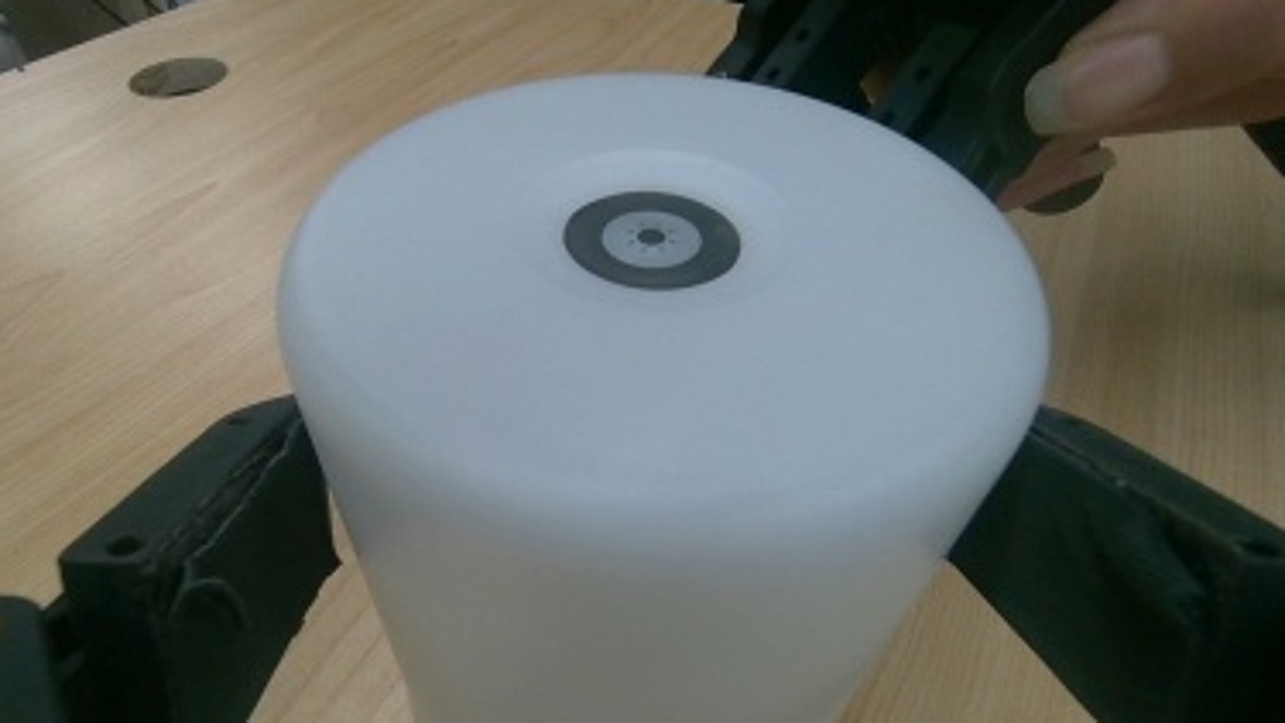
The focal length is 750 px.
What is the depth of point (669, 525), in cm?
5.2
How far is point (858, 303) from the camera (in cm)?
6.6
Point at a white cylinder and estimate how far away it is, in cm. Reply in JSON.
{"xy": [666, 316], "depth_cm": 6.5}
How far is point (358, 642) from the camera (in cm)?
17.6
